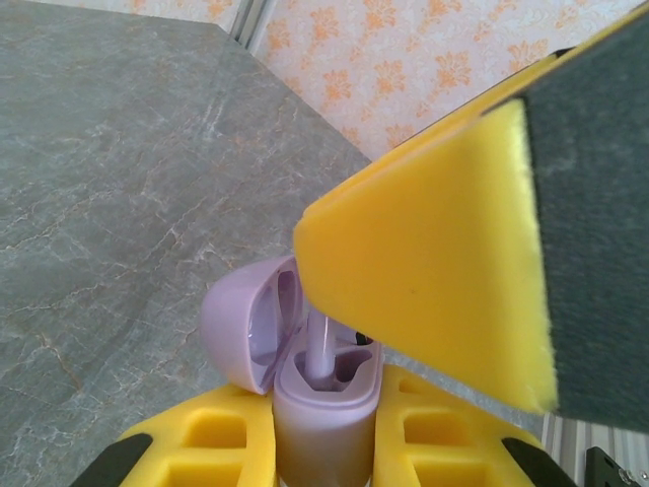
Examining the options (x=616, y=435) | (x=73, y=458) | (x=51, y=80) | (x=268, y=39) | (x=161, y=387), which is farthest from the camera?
(x=268, y=39)

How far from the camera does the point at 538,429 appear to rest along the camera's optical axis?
0.386 m

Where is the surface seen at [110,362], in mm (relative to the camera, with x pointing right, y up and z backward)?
(-124, -70, -235)

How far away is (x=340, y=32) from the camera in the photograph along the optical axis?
62.7cm

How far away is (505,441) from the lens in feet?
0.197

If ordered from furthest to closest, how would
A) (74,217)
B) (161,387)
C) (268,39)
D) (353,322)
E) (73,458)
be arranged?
1. (268,39)
2. (74,217)
3. (161,387)
4. (73,458)
5. (353,322)

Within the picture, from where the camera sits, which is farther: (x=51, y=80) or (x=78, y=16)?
(x=78, y=16)

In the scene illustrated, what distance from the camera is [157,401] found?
0.234 meters

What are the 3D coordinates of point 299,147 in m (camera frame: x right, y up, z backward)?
(-0.026, 0.127, -0.522)

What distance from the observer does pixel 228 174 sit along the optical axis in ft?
1.348

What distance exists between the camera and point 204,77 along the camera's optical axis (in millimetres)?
522

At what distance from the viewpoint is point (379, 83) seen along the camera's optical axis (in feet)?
2.034

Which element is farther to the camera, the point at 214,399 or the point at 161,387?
the point at 161,387

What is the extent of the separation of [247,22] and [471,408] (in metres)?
0.753

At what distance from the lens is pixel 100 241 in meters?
0.285

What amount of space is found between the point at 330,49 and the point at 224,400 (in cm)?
66.9

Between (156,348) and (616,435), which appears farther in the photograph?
(616,435)

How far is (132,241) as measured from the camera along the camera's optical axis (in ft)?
0.979

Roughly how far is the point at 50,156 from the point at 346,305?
34.1 centimetres

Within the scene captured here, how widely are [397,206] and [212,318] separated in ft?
0.138

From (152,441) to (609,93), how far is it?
0.240ft

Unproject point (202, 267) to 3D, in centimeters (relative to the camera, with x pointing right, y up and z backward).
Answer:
(-9.3, -1.8, -31.5)

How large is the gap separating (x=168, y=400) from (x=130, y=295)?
0.077m
